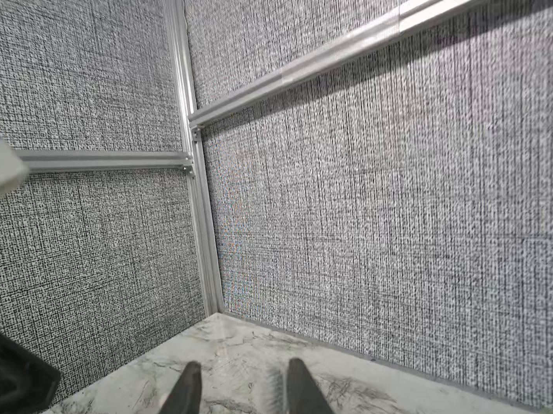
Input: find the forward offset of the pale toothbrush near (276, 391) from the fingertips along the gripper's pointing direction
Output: 7.9 inches.
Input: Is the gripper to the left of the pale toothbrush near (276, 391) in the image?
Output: Yes.
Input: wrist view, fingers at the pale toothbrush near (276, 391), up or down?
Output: Looks like down.
